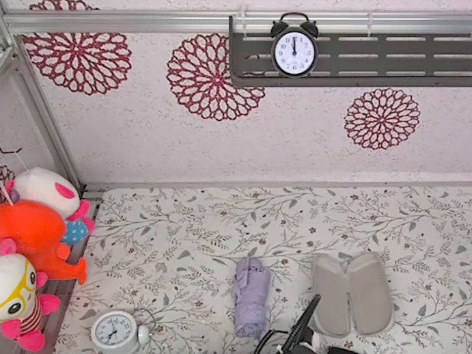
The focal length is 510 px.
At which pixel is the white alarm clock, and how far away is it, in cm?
(115, 334), 94.6 cm
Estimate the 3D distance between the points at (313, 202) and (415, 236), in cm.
25.3
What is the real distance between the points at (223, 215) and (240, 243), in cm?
9.6
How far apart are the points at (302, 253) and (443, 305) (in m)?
0.313
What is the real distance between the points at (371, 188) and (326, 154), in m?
0.138
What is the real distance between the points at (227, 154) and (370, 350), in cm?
57.2
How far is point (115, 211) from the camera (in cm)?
119.5
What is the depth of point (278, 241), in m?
1.132
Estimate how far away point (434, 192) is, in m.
1.239
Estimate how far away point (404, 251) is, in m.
1.120
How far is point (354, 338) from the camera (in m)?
0.984
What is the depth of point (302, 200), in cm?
122.1
